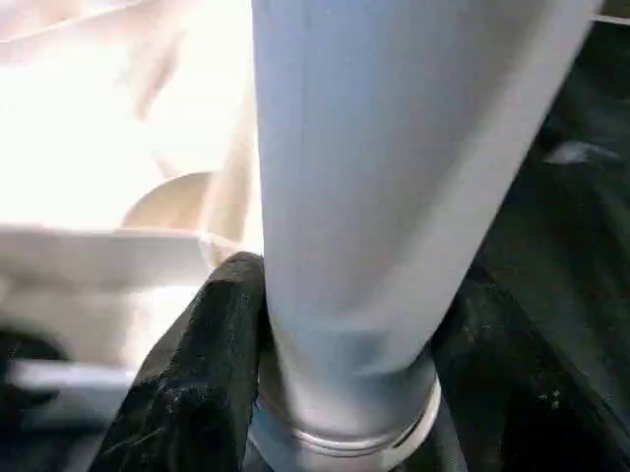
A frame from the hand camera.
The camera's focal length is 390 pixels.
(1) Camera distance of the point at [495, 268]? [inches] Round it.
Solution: About 8in from the camera.
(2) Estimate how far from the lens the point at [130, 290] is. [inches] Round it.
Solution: About 7in.
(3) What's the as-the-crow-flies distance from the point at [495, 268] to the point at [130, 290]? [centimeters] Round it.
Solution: Just about 19cm.
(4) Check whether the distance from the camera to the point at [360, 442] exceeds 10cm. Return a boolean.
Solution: False
